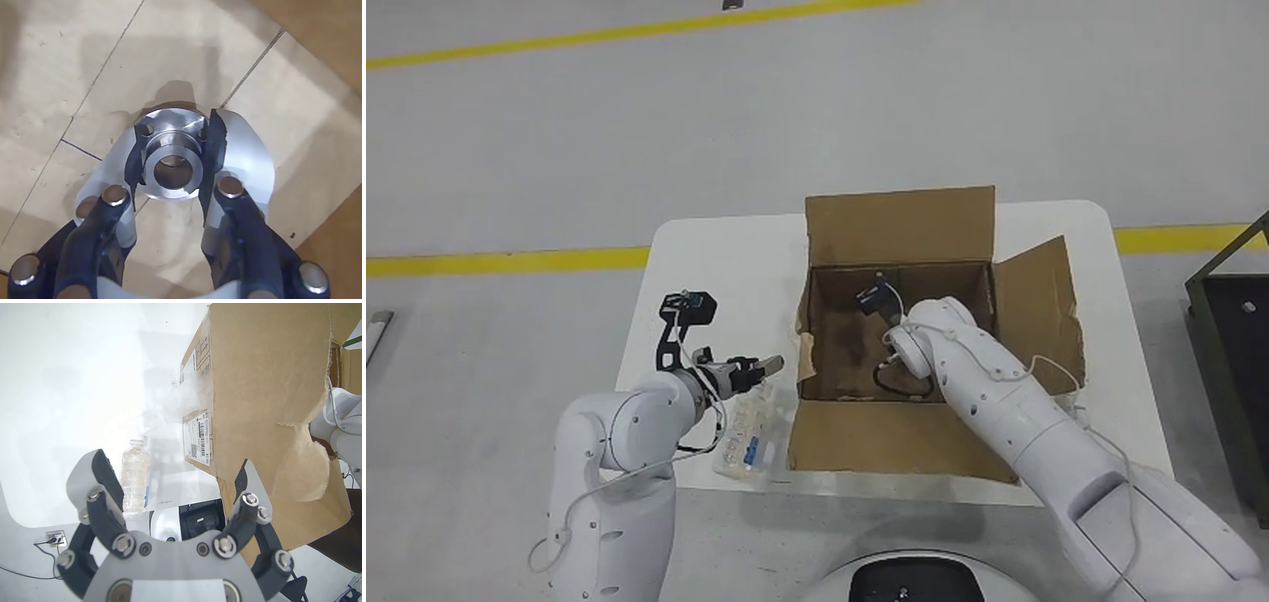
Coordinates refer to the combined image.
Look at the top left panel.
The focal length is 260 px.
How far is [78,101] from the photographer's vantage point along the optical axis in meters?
0.13

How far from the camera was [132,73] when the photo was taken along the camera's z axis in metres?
0.12

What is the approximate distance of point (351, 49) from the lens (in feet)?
0.30

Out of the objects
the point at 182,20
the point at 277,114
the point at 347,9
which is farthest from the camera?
the point at 277,114

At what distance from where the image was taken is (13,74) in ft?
0.38

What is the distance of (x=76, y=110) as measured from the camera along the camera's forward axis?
0.13 metres

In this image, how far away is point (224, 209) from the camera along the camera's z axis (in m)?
0.08

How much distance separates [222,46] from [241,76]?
0.061 feet

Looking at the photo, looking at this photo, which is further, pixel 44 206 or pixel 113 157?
pixel 44 206

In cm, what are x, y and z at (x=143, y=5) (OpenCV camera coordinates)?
(-1.8, -6.4, 10.9)

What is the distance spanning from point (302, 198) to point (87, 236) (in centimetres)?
14.6

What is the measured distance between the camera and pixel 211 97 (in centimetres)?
13.3

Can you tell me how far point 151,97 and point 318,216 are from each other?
0.472ft

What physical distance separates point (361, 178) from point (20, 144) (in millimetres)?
211

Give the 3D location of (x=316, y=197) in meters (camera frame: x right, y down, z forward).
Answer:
(0.090, 0.033, 0.173)

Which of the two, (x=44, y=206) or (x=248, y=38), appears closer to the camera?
(x=248, y=38)

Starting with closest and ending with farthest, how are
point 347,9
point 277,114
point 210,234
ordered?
point 347,9, point 210,234, point 277,114

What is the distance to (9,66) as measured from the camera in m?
0.11

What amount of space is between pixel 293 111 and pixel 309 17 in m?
0.06

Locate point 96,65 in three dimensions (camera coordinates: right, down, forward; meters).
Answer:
(-0.042, -0.040, 0.119)

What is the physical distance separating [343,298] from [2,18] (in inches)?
9.30

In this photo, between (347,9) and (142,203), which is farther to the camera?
(142,203)

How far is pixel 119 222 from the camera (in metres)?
0.08
